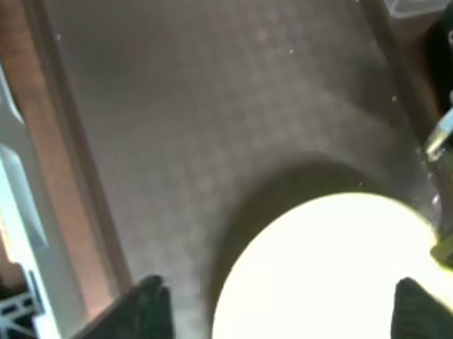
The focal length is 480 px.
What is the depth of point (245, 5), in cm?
42.3
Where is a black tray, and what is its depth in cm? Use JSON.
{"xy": [243, 108], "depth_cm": 40.1}
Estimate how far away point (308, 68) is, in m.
0.43
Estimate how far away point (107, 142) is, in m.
0.36
